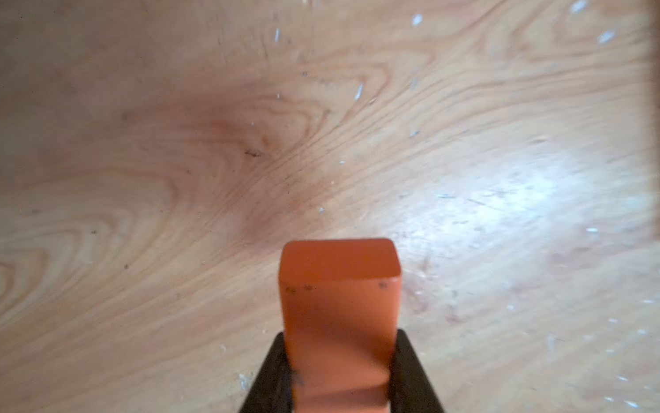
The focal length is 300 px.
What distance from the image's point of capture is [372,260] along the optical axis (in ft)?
0.255

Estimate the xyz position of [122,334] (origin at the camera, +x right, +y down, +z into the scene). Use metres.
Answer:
(-0.104, 0.060, 0.162)

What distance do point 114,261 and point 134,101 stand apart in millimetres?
72

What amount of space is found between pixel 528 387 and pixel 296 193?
183mm

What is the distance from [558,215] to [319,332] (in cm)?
13.3

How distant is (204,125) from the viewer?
12.2cm

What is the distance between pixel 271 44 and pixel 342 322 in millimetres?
95

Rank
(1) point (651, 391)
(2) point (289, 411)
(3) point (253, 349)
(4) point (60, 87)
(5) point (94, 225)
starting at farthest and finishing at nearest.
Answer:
(1) point (651, 391)
(3) point (253, 349)
(5) point (94, 225)
(4) point (60, 87)
(2) point (289, 411)

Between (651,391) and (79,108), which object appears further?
(651,391)

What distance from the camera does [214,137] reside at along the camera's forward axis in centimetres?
12.4

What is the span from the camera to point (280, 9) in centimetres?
10.6

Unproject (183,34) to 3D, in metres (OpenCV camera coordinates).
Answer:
(-0.055, -0.061, 0.109)

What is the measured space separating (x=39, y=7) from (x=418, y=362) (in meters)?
0.167

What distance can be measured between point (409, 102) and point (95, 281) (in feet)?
0.540

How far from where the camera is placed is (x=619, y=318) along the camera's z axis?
6.64 inches

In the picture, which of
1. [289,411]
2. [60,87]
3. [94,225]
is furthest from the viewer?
[94,225]

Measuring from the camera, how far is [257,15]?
107 mm

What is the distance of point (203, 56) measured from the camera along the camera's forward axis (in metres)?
0.112

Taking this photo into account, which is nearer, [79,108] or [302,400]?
[302,400]

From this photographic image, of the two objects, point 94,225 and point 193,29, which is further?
point 94,225

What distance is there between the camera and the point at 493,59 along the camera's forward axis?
11.3 centimetres

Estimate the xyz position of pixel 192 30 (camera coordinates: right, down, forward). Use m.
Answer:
(-0.051, -0.062, 0.108)

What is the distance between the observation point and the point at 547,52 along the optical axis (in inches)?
4.44
